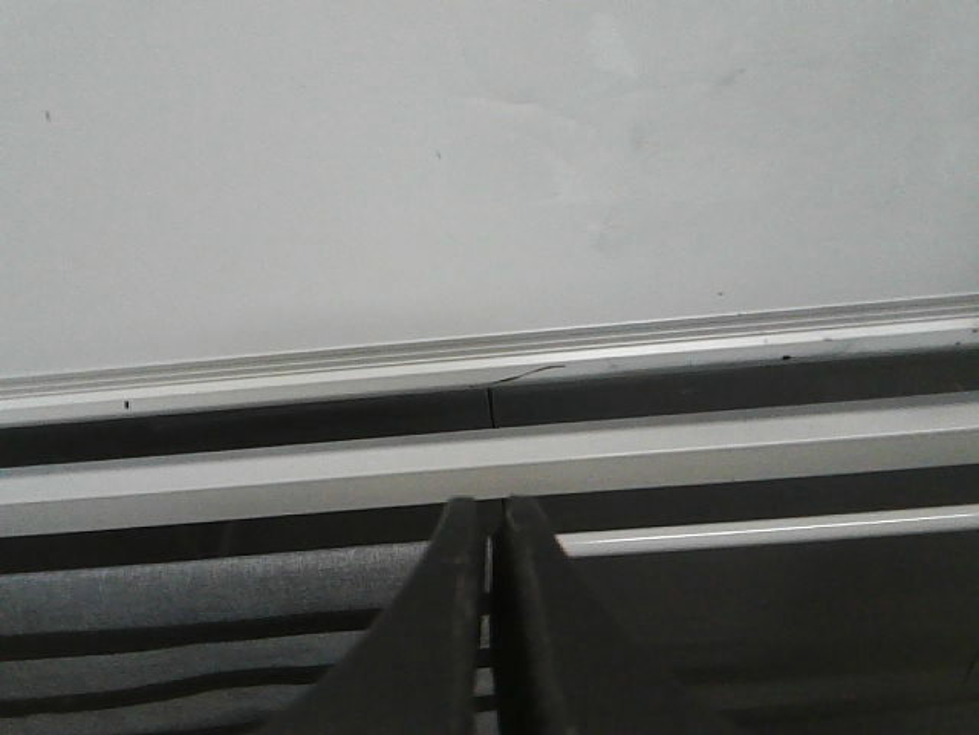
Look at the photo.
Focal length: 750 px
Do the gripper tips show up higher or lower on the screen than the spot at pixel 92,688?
higher
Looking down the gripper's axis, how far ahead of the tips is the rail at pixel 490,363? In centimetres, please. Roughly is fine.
~12cm
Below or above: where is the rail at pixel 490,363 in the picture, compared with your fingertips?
above
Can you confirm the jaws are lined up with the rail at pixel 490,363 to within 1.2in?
yes
